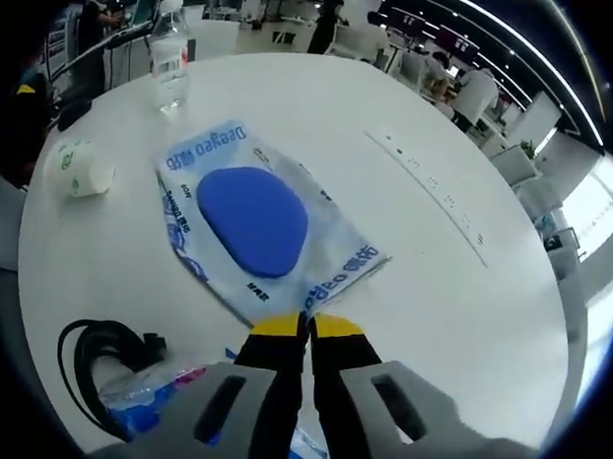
the point at (x=213, y=341) z-depth ... 12 centimeters.
line length the point at (x=222, y=227) to the point at (x=422, y=360) ... 21 centimeters.
d(the point at (x=211, y=347), the point at (x=281, y=299)) ... 6 centimeters.
closer one (the point at (x=222, y=227), the point at (x=211, y=347)) ... The point at (x=211, y=347).
line length the point at (x=213, y=341) to the point at (x=149, y=339) ... 5 centimeters.
the point at (x=311, y=375) depth value ... 12 centimeters.
